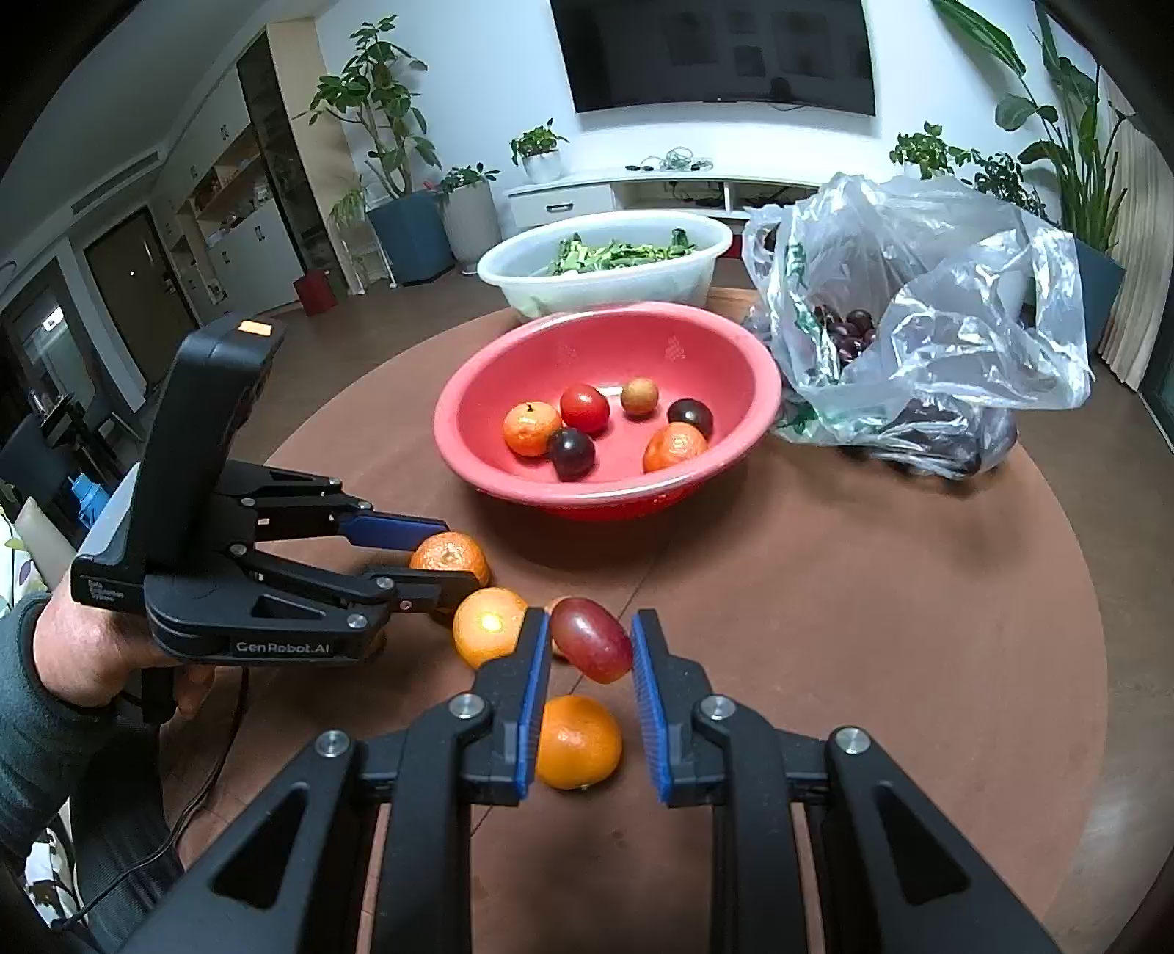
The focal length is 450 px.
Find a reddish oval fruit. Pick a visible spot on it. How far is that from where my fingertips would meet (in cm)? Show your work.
Where the fingertips would meet: at (593, 633), depth: about 12.9 cm
Reddish oval fruit: at (591, 639), depth: about 11.2 cm
Forward = object depth - fingertip depth = 11.2 - 12.9 = -1.7 cm
Right of the fingertips: about 0.0 cm
Down from the fingertips: about -0.3 cm
Straight-line distance = sqrt(forward^2 + right^2 + down^2) = sqrt((-1.7)^2 + 0.0^2 + (-0.3)^2) = 1.7 cm
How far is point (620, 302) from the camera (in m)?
0.304
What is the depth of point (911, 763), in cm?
12.9
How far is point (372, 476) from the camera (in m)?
0.312
